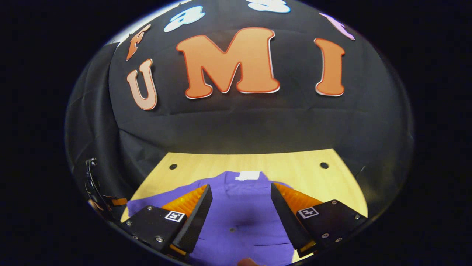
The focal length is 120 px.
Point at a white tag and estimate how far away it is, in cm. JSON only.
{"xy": [246, 176], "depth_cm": 50.8}
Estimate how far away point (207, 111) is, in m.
0.494
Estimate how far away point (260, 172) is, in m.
0.514
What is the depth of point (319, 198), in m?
0.324
